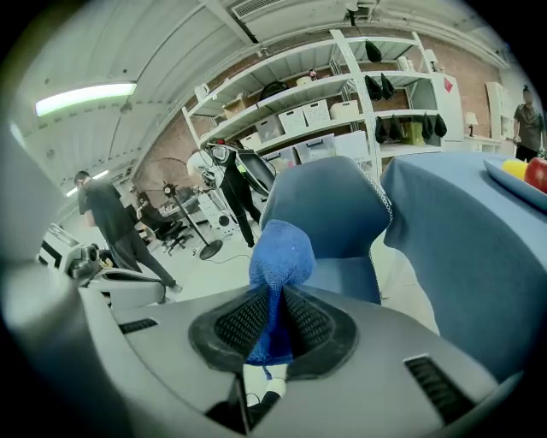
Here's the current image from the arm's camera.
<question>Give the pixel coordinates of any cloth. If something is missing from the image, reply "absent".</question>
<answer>[279, 262]</answer>
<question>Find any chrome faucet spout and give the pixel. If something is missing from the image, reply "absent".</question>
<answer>absent</answer>
